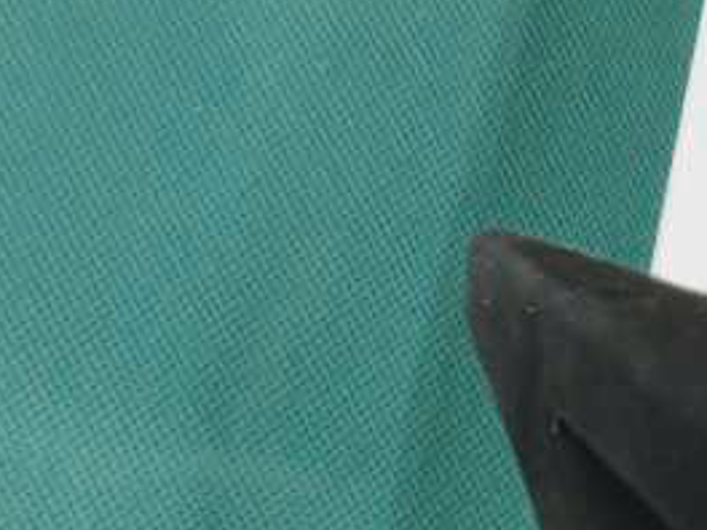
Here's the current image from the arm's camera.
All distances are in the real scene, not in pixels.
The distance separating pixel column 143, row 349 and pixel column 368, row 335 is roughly 3 centimeters.
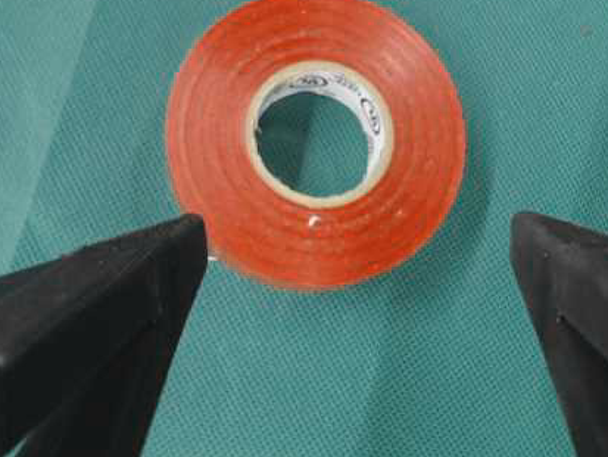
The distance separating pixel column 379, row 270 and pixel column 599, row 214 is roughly 7 centimeters.
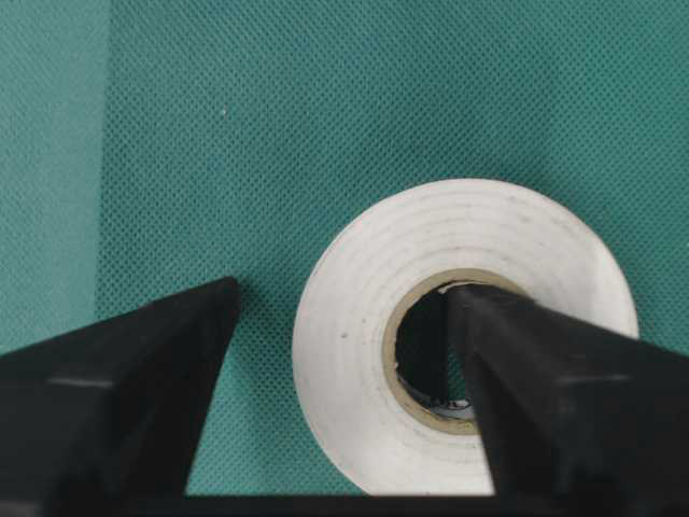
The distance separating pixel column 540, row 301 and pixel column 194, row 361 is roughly 7 centimeters.
